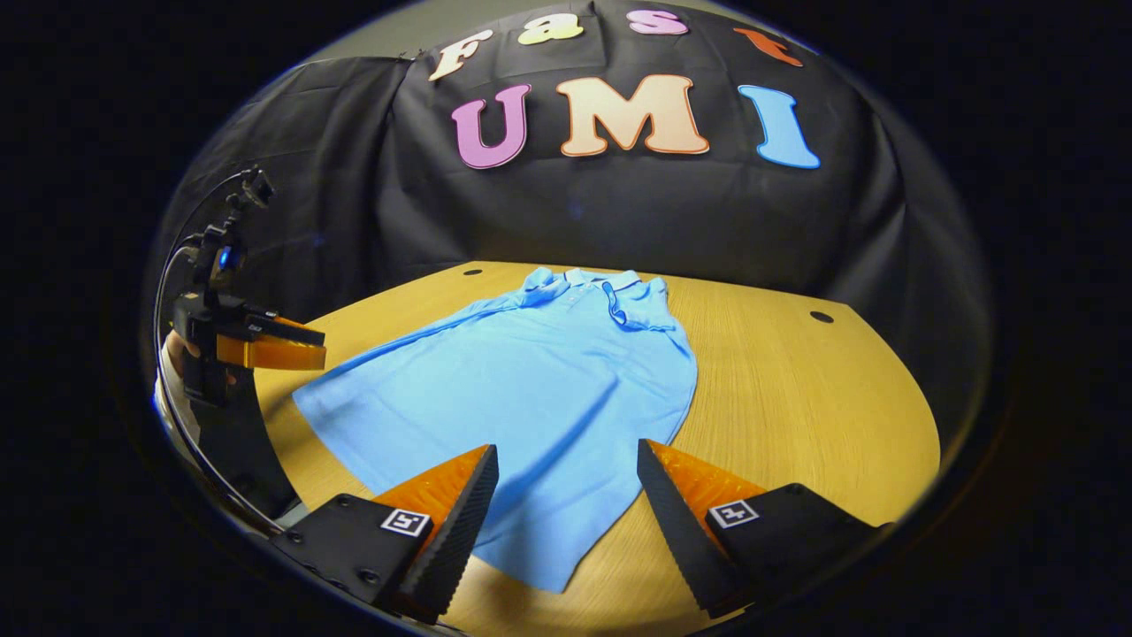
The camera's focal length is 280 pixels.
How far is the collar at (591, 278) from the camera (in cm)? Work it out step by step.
Actual size: about 15.7 cm
Edges: (565, 278), (639, 280)
Apparent size = sqrt((639 - 565)^2 + (280 - 278)^2) = 74 px
Depth = focal length * actual size / apparent size = 280 * 15.7 / 74 = 59.4 cm
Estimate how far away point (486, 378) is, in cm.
30.0
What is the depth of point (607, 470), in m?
0.187
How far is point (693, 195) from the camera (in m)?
0.547
